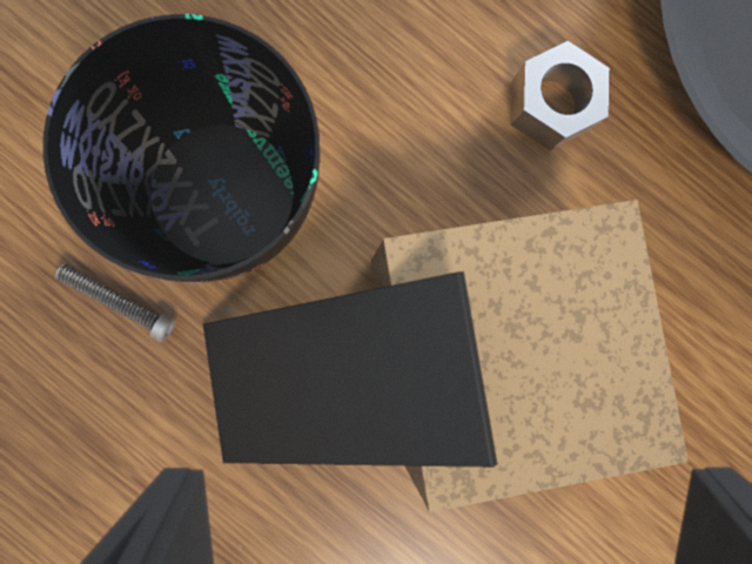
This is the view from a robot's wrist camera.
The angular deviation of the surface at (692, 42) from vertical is 53°.
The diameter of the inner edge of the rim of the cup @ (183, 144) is 87 mm.
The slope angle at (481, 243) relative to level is 0°.
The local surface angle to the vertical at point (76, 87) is 1°.
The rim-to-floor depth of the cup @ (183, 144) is 72 mm.
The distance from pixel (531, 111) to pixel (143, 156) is 171 mm.
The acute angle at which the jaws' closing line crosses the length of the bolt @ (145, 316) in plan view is 29°.
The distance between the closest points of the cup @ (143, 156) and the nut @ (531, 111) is 98 mm.
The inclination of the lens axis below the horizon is 84°.
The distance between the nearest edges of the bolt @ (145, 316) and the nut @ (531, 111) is 178 mm.
